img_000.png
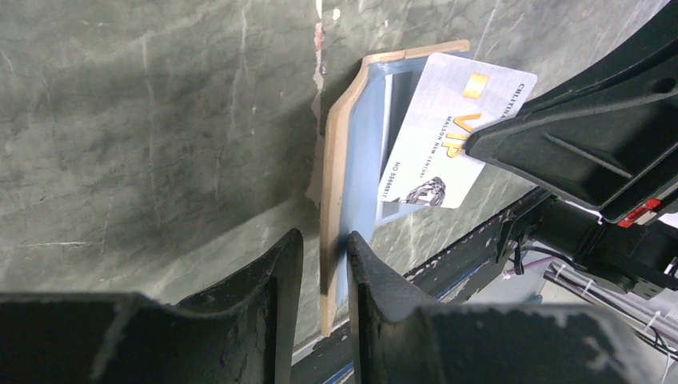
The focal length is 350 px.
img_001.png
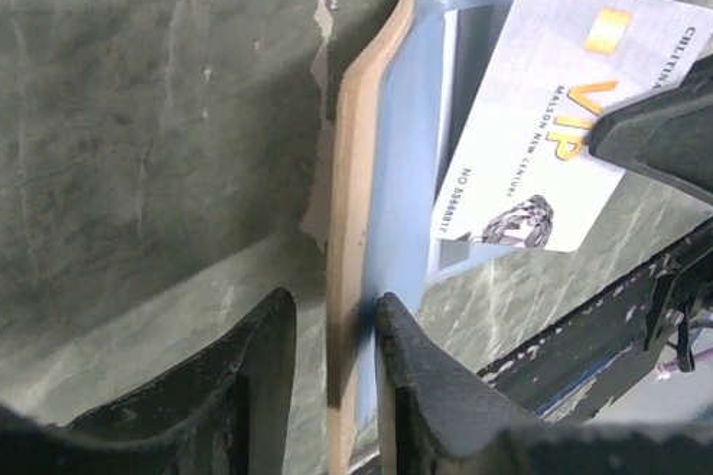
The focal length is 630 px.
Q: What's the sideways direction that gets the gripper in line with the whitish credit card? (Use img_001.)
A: right
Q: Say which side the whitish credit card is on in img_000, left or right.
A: right
